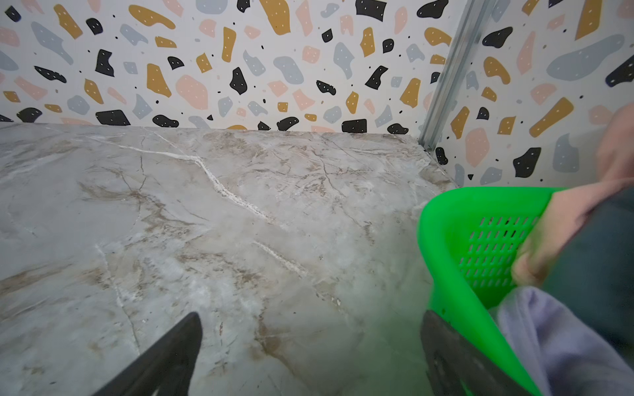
Would a small pan to the left move the cloth at [571, 362] closer to the edge of the picture?
Yes.
To fix the centring error on the green perforated basket at [476, 223], should the camera be rotated left or right?
Right.
Would panning the wrist camera slightly left bring the cloth at [571, 362] nearer the image centre?
No.
